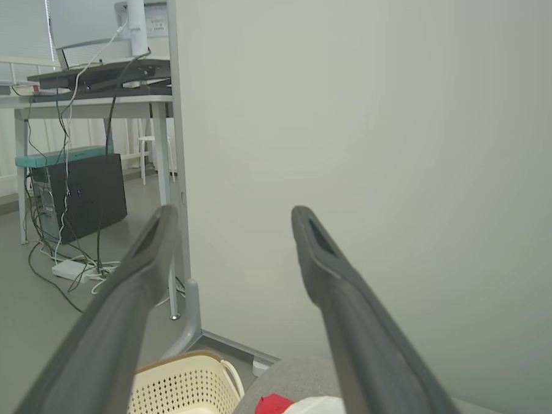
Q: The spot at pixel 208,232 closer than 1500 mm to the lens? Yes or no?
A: Yes
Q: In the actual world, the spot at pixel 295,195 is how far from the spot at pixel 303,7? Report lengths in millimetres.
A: Estimated: 376 mm.
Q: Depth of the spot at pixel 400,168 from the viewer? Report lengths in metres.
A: Around 0.585 m.
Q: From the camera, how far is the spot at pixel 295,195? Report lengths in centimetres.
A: Close to 67.9 cm.
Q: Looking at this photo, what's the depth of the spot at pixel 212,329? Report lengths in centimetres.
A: It's about 89.8 cm away.
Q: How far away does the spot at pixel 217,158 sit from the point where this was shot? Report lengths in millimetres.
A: That's 733 mm.
